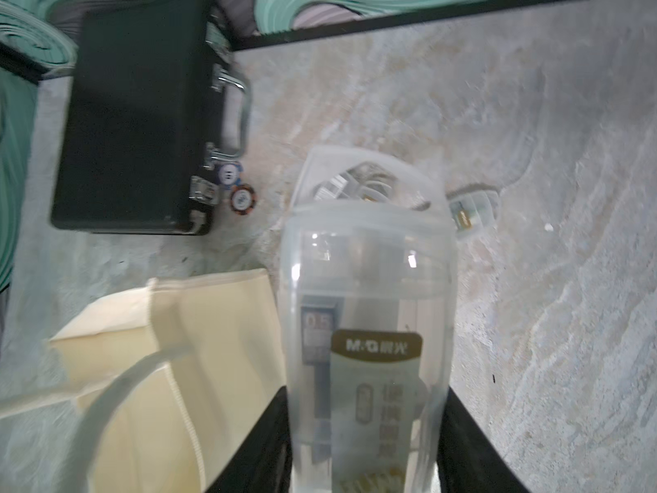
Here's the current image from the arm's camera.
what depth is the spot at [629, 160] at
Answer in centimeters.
27.0
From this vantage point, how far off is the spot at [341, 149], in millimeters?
370
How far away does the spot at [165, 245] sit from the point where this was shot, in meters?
0.426
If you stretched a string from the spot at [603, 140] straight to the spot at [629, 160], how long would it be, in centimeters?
3.3
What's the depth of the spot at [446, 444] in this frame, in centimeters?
7.8
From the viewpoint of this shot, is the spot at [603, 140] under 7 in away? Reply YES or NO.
NO
